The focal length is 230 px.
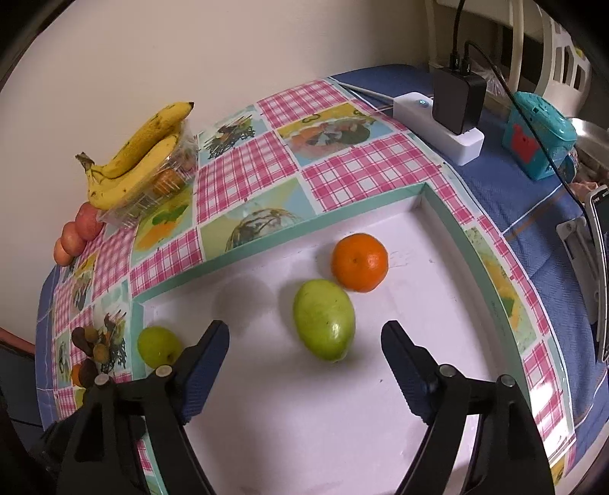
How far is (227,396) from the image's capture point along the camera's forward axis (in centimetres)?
15.7

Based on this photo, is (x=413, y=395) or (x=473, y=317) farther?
(x=473, y=317)

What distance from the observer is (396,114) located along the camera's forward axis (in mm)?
232

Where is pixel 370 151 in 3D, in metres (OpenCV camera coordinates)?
(0.068, -0.112, 0.212)

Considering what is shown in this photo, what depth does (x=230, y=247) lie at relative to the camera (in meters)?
0.212

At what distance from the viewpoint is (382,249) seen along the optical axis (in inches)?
5.71

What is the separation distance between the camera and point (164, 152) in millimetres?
248

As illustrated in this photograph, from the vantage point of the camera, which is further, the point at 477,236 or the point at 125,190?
the point at 125,190

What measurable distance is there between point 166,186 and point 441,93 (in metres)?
0.350

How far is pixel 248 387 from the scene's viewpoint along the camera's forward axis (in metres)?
0.156

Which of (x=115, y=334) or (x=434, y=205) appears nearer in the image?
(x=434, y=205)

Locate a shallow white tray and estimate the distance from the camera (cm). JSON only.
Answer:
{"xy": [289, 411], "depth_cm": 14.1}

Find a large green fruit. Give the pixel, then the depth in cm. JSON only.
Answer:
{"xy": [324, 320], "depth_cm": 13.0}

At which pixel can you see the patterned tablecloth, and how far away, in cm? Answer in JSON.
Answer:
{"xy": [244, 152], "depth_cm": 28.2}

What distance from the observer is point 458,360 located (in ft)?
0.411

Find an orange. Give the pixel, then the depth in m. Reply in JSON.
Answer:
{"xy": [360, 262], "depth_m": 0.142}

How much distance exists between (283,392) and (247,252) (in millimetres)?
111

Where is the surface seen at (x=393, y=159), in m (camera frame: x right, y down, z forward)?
(0.089, -0.100, 0.202)

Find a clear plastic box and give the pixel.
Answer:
(160, 187)

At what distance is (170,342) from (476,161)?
0.348 m

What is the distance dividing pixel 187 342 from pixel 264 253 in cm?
10.9

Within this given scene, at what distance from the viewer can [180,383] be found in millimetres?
63

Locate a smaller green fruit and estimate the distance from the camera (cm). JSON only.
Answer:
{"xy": [158, 345], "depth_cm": 15.5}
